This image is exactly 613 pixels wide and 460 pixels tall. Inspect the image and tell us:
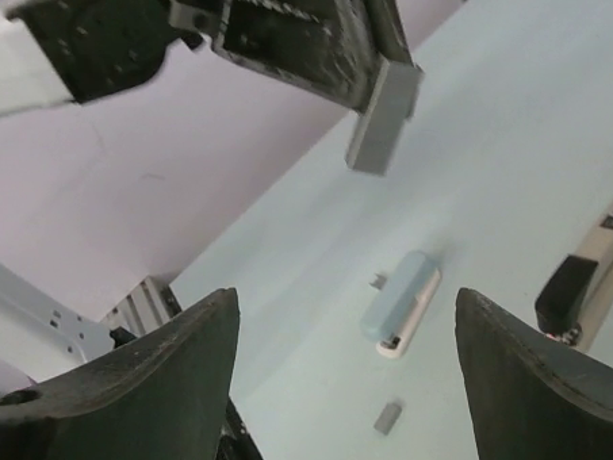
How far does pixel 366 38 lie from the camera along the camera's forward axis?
0.171 m

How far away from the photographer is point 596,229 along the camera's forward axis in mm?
417

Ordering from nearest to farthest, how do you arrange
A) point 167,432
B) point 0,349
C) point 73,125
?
point 167,432
point 0,349
point 73,125

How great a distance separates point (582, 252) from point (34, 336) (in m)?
0.427

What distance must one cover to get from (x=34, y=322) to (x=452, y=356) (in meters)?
0.340

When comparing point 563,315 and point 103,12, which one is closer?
point 103,12

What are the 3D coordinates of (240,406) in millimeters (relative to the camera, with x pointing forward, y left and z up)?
(576, 71, -191)

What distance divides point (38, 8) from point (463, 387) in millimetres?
398

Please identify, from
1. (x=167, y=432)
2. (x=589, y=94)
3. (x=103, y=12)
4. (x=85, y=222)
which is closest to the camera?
(x=167, y=432)

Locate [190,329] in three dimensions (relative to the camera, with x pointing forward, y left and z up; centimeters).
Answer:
(10.9, 2.3, -2.0)

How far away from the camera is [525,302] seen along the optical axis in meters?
0.456

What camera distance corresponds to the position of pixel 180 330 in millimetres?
109

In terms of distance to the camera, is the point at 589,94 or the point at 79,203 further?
the point at 79,203

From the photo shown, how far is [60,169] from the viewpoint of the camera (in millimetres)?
729

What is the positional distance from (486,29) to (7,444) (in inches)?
33.15

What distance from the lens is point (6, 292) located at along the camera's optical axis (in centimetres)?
39.2

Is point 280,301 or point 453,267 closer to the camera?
point 453,267

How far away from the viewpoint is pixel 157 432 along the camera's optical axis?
0.291 ft

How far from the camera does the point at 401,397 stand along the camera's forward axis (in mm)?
468

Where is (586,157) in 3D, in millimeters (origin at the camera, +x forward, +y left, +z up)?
(518, -286, 74)

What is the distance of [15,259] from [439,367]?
59.3cm

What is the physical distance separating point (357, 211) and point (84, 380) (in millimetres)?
598

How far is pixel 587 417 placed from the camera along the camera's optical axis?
0.063 meters
